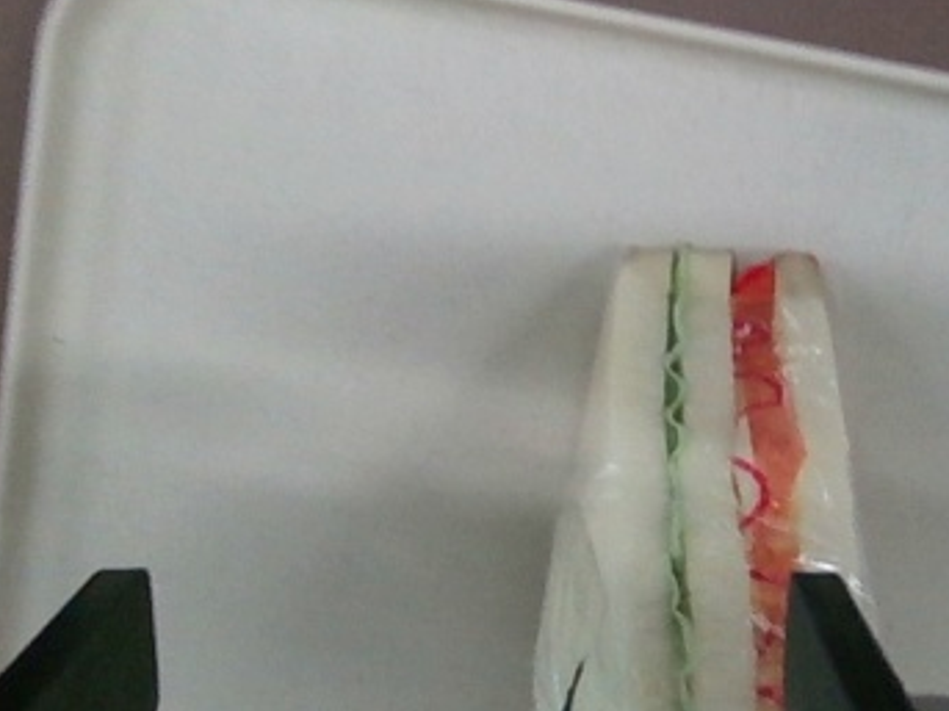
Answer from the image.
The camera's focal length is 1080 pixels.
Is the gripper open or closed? The gripper is open.
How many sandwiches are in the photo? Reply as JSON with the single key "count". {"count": 1}
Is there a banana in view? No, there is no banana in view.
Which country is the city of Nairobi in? Nairobi is in Kenya.
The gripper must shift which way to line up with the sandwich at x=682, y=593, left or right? Right
